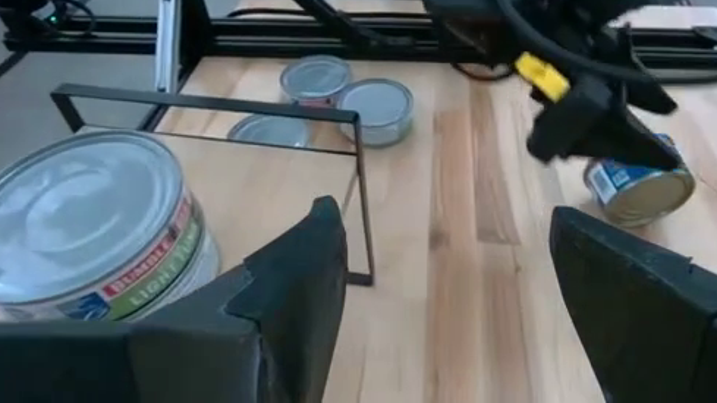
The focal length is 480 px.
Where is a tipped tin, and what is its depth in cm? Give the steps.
Location: (640, 189)
Edge pixels: (592, 192), (690, 196)
Apparent size = sqrt((690 - 592)^2 + (196 - 192)^2) = 98 px
Actual size ≈ 8.4 cm
Depth = focal length * actual size / apparent size = 480 * 8.4 / 98 = 41.1 cm
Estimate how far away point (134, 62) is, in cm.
68.2
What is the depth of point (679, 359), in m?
0.063
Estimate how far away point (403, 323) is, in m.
0.374
